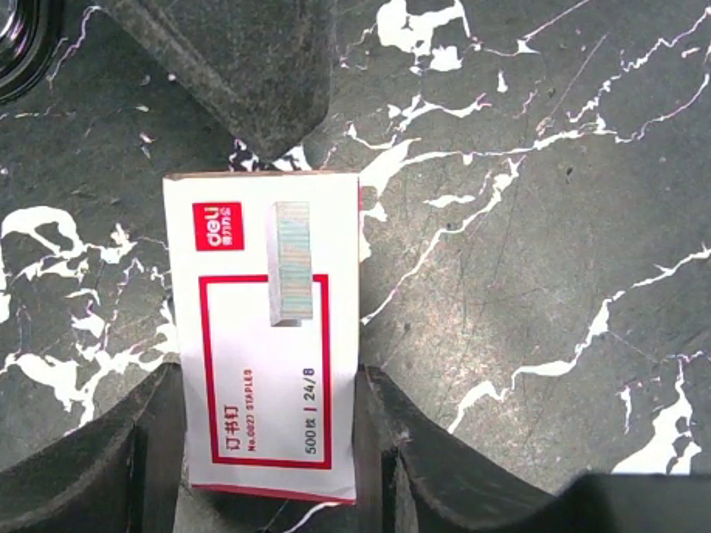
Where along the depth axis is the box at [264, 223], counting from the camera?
Roughly 5.3 in from the viewpoint.
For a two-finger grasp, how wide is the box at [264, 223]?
I'd say 1.5 in.
